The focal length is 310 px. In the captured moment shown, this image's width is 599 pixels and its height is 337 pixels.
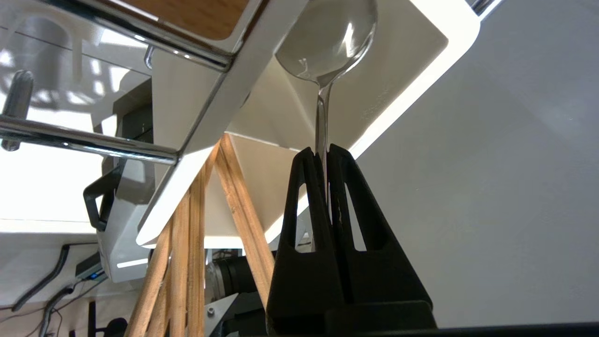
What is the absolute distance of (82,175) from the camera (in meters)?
0.822

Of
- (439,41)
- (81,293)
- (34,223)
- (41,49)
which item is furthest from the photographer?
(81,293)

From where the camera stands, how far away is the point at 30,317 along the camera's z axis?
1.224 m

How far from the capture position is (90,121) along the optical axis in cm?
70.5

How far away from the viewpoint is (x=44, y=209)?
0.869m

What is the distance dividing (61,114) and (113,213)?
25.7cm

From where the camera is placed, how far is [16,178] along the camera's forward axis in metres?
0.766

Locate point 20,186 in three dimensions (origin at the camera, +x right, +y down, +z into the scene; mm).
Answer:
(-720, 40, 791)

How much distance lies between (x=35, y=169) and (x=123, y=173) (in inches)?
15.49

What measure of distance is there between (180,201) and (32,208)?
99.4cm

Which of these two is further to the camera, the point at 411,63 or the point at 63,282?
the point at 63,282

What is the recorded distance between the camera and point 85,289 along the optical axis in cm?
122.4

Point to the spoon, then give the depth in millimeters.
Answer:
[327, 47], 123 millimeters

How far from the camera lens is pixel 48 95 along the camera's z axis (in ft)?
2.088

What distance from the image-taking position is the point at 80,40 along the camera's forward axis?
22.75 inches

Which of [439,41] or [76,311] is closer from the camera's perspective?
[439,41]

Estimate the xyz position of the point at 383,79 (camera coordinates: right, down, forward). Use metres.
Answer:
(0.038, -0.041, 0.136)

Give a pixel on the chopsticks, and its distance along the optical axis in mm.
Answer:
[196, 243], 145 mm

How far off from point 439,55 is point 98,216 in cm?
72.5
